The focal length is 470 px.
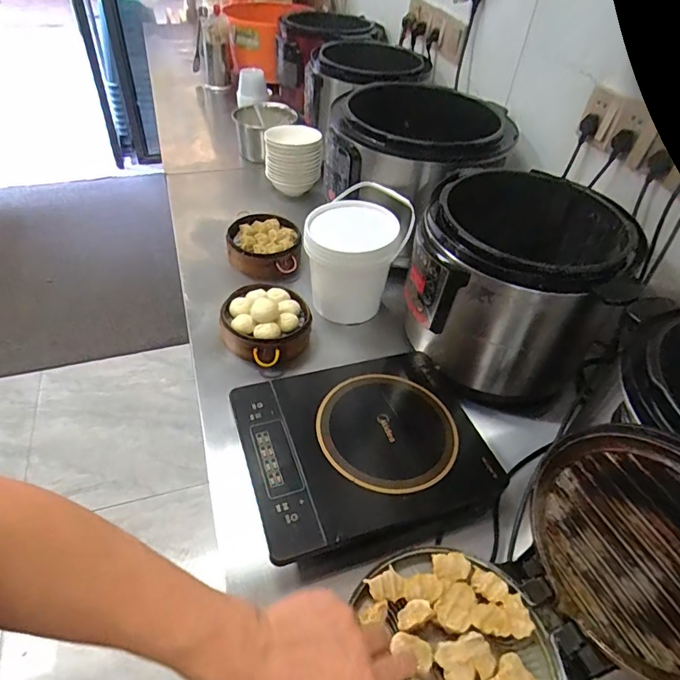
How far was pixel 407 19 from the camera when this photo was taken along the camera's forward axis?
1530 millimetres

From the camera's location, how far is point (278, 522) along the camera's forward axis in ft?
1.958

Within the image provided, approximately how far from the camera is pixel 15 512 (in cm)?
30.6

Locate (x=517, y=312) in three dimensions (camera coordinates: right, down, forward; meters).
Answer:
(0.281, -0.043, 0.748)

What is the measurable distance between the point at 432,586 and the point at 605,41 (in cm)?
101.6

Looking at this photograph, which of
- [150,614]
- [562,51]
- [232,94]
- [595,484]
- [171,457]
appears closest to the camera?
[150,614]

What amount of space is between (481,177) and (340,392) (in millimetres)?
446

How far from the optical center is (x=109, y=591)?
1.037 feet

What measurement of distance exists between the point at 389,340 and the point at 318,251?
9.93 inches

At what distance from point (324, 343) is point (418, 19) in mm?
1218

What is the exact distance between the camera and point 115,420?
169.3 centimetres

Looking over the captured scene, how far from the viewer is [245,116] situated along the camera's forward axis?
1.540 m

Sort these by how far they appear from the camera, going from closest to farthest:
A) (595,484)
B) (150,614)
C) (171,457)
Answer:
(150,614), (595,484), (171,457)

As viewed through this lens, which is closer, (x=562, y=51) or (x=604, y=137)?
(x=604, y=137)

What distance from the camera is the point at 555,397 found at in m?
0.868

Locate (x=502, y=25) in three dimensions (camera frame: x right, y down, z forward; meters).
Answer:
(0.392, -0.757, 1.142)

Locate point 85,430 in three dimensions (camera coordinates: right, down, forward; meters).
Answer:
(-0.904, 0.321, 1.682)

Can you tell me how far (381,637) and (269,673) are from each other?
0.114 m

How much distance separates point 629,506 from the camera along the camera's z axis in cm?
47.3

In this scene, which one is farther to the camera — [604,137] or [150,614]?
[604,137]

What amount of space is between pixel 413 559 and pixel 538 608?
0.498 feet

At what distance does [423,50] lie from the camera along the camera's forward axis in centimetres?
148.3

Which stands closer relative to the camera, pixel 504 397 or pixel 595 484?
pixel 595 484
